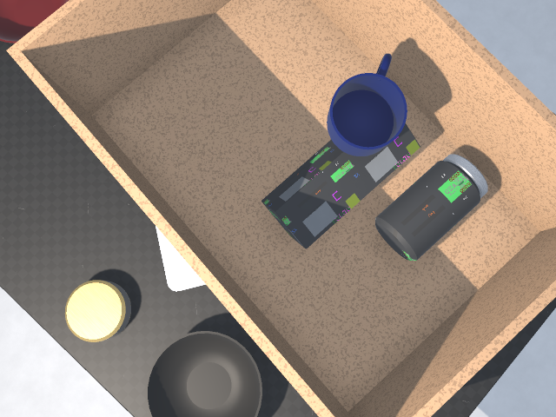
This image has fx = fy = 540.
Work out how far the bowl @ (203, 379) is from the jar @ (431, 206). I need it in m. 0.392 metres
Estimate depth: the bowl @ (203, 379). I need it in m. 0.755 metres
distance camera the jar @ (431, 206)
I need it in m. 0.707 metres
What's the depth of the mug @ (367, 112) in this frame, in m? 0.705 metres
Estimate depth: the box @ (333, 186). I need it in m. 0.716 metres
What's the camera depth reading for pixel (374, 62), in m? 0.821 metres
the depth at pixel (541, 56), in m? 1.753 metres
